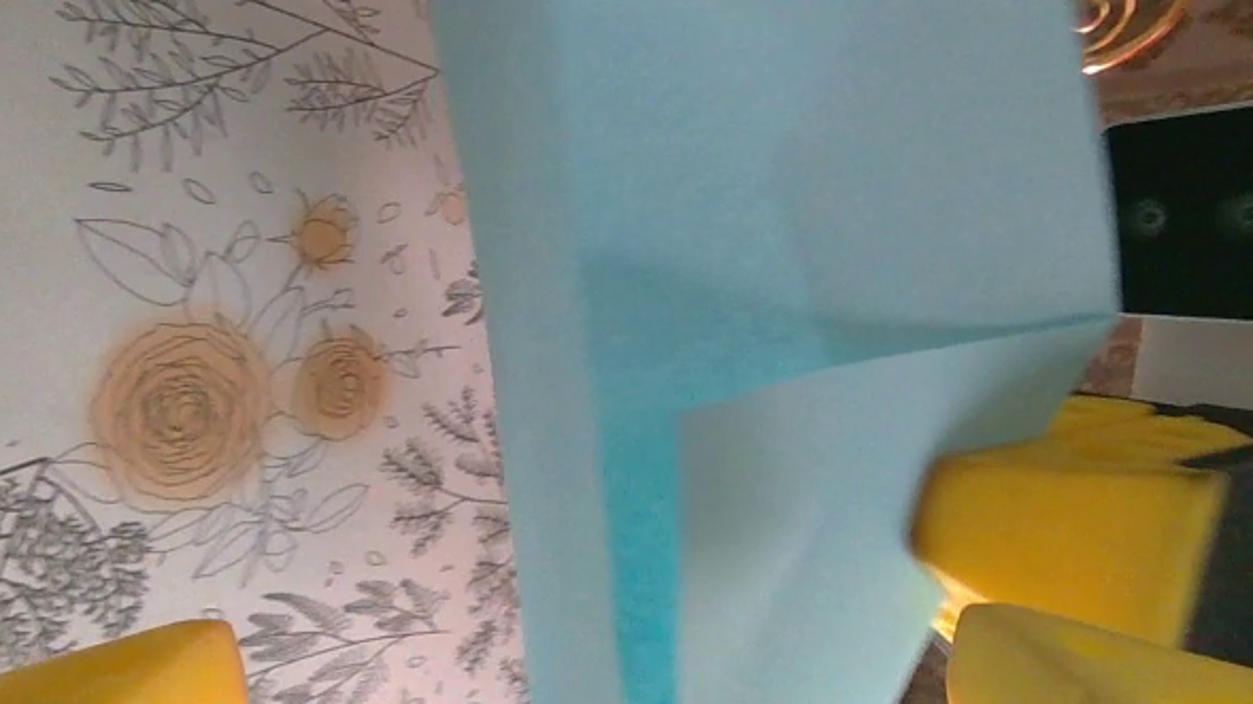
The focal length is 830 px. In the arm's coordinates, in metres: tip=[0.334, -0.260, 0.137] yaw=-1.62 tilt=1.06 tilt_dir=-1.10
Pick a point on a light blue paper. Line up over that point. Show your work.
Light blue paper: pixel (773, 115)
Where the gripper would land: (75, 532)
Offset right in the image ≈ 0.028 m
Offset up in the image ≈ 0.065 m
Image right, in the arm's axes = (cos(yaw), sin(yaw)) = (cos(-1.62), sin(-1.62)) = (-0.049, -0.999)
Image up, in the arm's axes = (-sin(yaw), cos(yaw)) = (0.999, -0.049)
Move = offset right × image right + offset up × image up = 0.028 × (-0.049, -0.999) + 0.065 × (0.999, -0.049) = (0.064, -0.031) m
New position = tip + move = (0.334, -0.260) + (0.064, -0.031) = (0.398, -0.291) m
Distance to move = √(0.064² + (-0.031)²) = 0.071 m
Lined up before the move (within 0.02 m)? 0.071 ≥ 0.02, so no
